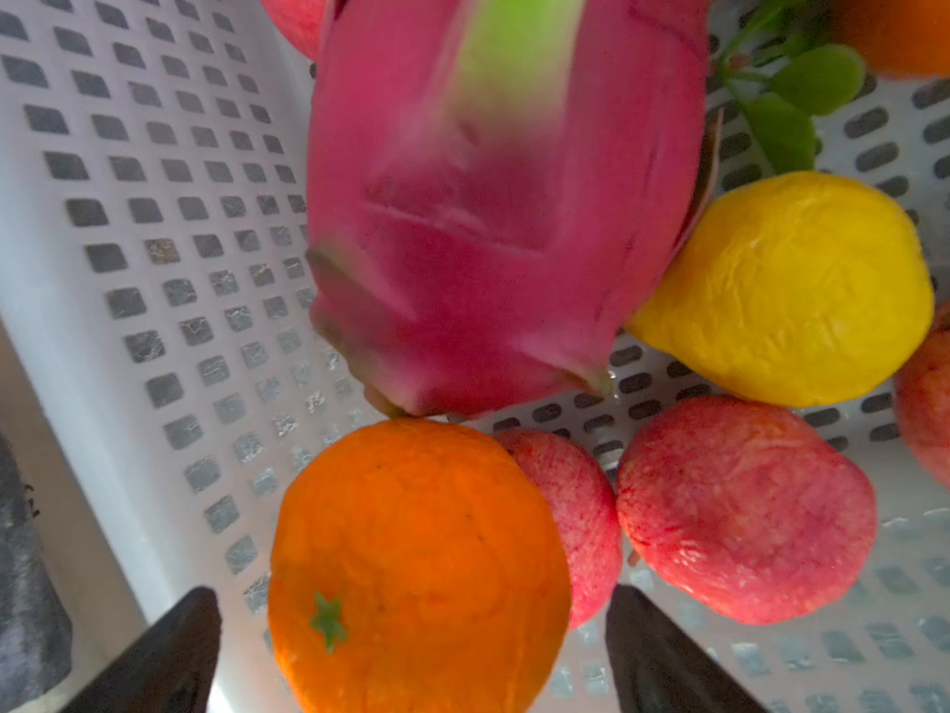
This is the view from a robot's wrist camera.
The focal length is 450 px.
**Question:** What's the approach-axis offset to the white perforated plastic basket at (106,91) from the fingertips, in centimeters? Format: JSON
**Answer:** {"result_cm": 6.9}

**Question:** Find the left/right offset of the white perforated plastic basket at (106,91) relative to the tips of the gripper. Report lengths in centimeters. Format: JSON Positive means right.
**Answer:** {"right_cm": -7.5}

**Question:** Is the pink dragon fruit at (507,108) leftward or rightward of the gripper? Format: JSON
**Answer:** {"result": "right"}

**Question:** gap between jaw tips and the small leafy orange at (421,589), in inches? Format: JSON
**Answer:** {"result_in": 0.8}

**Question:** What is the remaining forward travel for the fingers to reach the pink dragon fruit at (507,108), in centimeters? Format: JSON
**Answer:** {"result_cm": 1.1}

